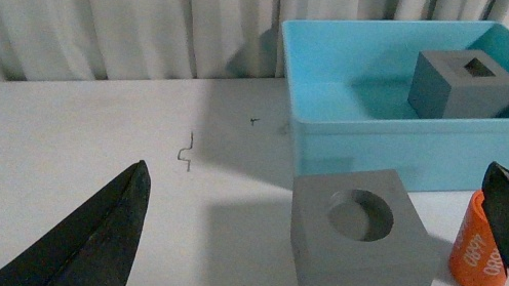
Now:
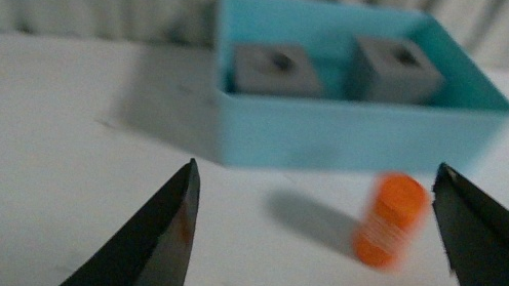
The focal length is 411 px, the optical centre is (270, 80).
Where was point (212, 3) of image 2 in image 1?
[273, 34]
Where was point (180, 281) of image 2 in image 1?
on the gripper
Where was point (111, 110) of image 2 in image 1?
[186, 145]
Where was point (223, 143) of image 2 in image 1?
[301, 169]
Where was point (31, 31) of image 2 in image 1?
[107, 77]
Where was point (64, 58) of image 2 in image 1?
[138, 99]
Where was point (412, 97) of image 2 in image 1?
[491, 109]
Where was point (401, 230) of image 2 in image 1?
hidden
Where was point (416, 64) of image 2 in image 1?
[488, 72]
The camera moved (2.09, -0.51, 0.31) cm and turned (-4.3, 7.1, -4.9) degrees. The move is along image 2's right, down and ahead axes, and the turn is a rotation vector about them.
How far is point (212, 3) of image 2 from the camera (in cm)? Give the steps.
Match in image 1: (273, 34)
Lens distortion: small
Corrected for the turn = (273, 34) rotated by (4.3, -7.1, 4.9) degrees = (227, 0)
Parallax in x = 227 - 212 = 15 px
Pixels from centre = 227 - 270 = -43 px
Depth = (focal length × move right - pixels from centre × move ahead) / parallax = (411 × 2.09 - (-43) × 0.31) / 15 = (858.99 - (-13.33)) / 15 = 872.32 / 15 = 58.2 cm
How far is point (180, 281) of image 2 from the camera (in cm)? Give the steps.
Match in image 1: it moves with the camera, so can't triangulate
Depth ≈ 8.8 cm
